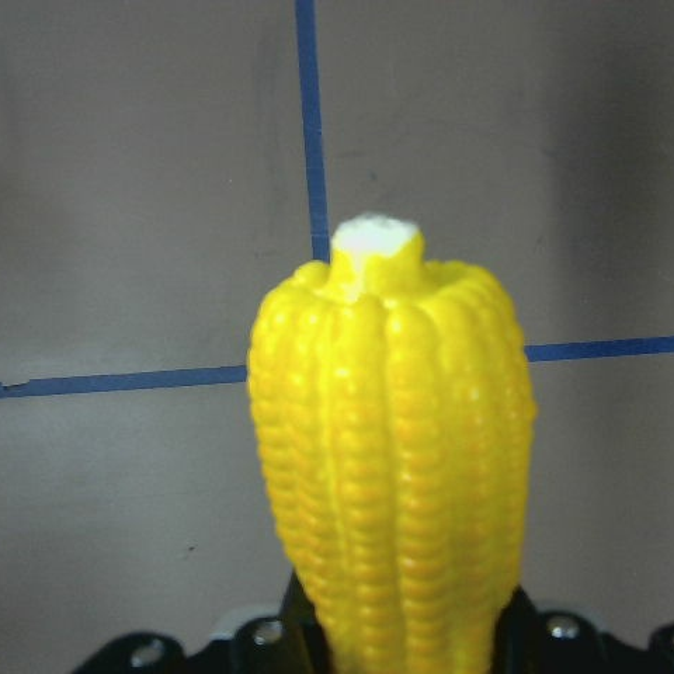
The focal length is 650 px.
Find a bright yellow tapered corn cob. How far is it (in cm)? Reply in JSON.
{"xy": [392, 406], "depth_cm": 9.9}
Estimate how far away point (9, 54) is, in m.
0.336
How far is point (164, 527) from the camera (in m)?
0.399
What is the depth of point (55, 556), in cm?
40.0
